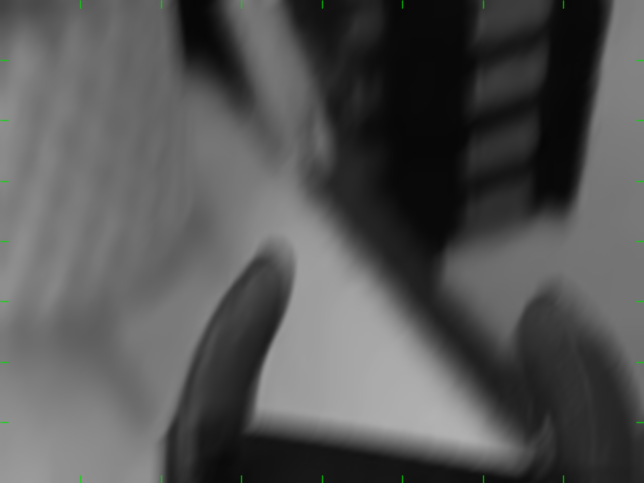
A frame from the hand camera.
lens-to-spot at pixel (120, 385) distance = 375 mm
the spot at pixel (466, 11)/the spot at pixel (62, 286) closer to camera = The spot at pixel (62, 286)
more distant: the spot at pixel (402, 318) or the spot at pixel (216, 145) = The spot at pixel (216, 145)
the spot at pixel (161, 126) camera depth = 386 mm
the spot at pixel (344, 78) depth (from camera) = 583 mm
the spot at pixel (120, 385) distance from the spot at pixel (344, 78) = 264 mm
